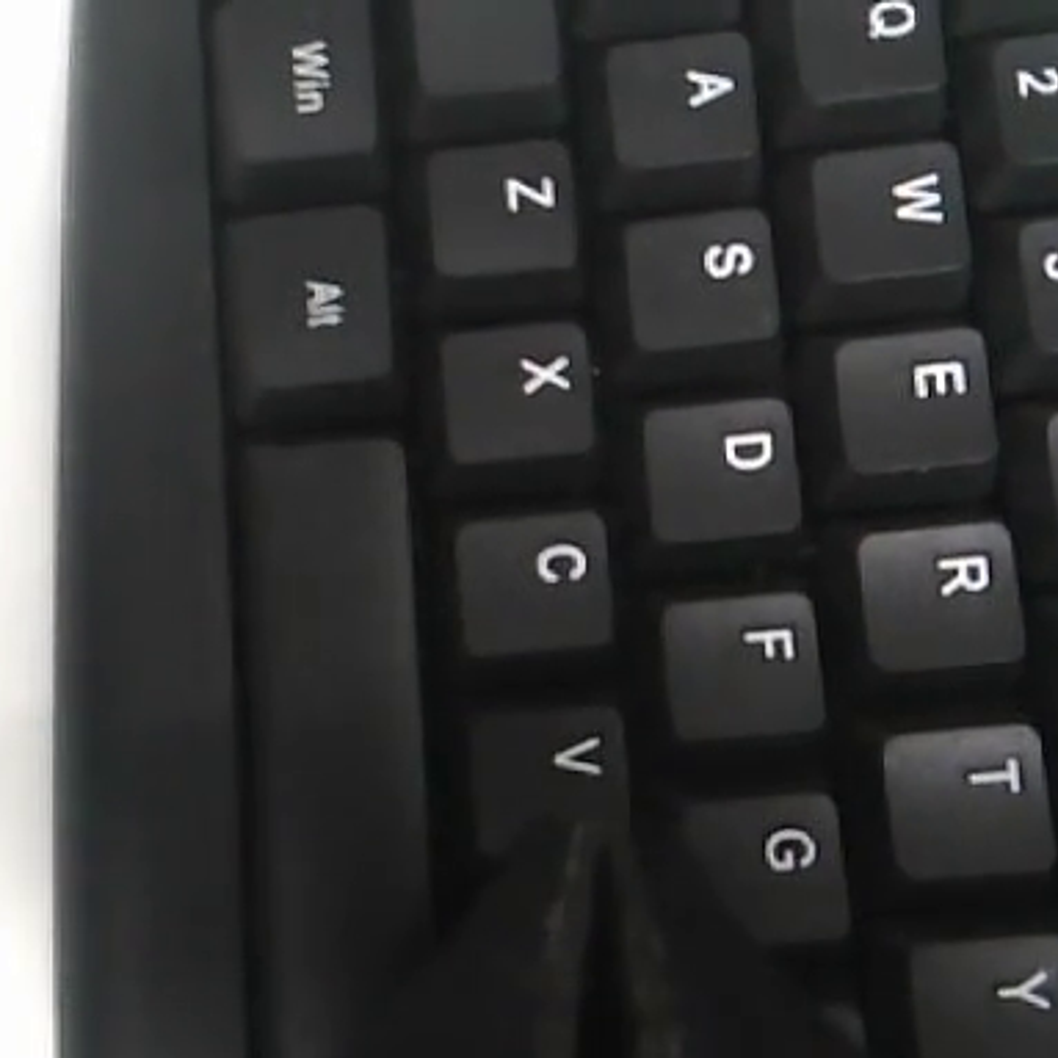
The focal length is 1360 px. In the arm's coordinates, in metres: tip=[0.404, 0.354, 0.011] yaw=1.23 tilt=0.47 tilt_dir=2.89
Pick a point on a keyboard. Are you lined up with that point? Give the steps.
Keyboard: at (946, 415)
Spot straight below the gripper: (602, 980)
Offset right in the image ≈ 0.032 m
Offset up in the image ≈ 0.053 m
Image right, in the arm's axes = (cos(yaw), sin(yaw)) = (cos(1.23), sin(1.23)) = (0.334, 0.942)
Image up, in the arm's axes = (-sin(yaw), cos(yaw)) = (-0.942, 0.334)
Move = offset right * image right + offset up * image up = 0.032 * (0.334, 0.942) + 0.053 * (-0.942, 0.334) = (-0.039, 0.048) m
Goal = tip + move = (0.404, 0.354) + (-0.039, 0.048) = (0.365, 0.402) m
Distance to move = sqrt((-0.039)^2 + 0.048^2) = 0.062 m
Lined up (within 0.02 m)? 0.062 >= 0.02, so no
